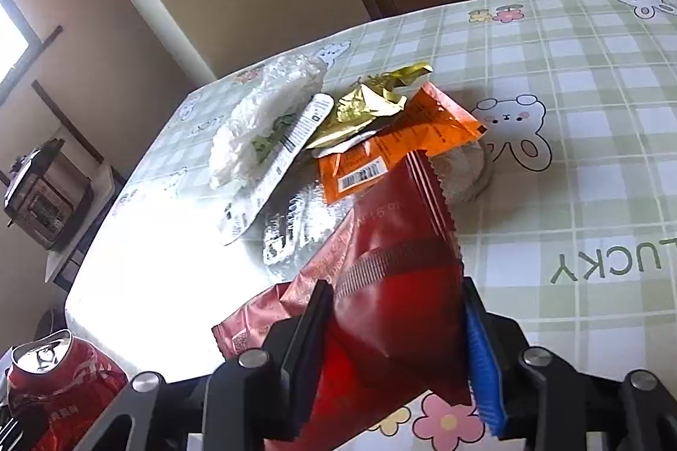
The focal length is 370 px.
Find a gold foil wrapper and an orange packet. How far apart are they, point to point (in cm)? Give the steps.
Gold foil wrapper: pixel (371, 101), depth ≈ 28.3 cm
Orange packet: pixel (431, 123), depth ≈ 25.9 cm
Offset in the image plane ≈ 5.0 cm
Depth offset = 28.3 - 25.9 = 2.4 cm
Straight-line distance = √(offset in the image plane² + depth offset²) = √(5.0² + 2.4²) = 5.5 cm
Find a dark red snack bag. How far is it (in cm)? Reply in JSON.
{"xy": [391, 265], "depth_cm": 10.8}
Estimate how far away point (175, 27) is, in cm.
65.1
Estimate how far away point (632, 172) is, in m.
0.227
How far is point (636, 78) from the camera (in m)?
0.276
